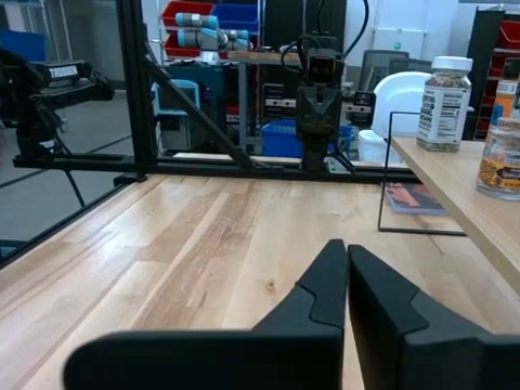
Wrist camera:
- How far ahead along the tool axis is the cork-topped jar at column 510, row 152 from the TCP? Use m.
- 0.166 m ahead.
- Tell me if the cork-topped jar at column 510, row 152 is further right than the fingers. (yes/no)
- yes
